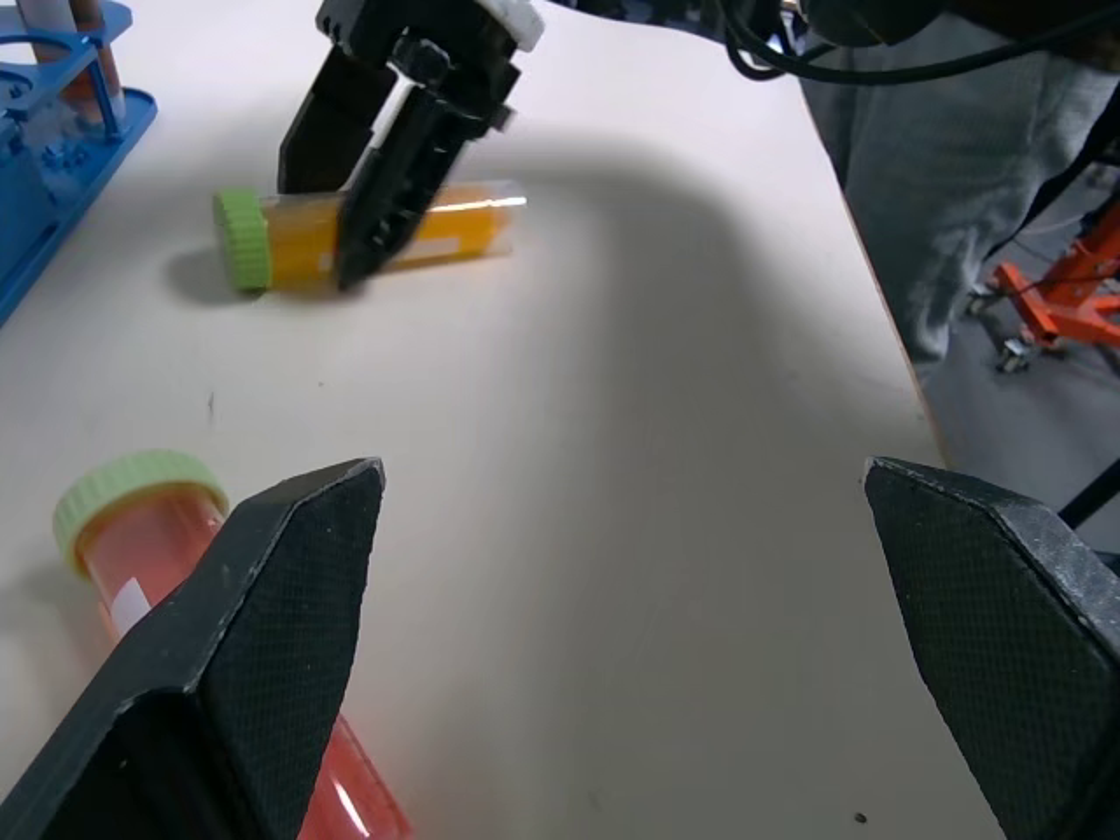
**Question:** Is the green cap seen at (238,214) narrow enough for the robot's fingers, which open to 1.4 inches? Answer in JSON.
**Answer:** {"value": true}

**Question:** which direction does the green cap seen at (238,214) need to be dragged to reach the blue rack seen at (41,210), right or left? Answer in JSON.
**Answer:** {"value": "left"}

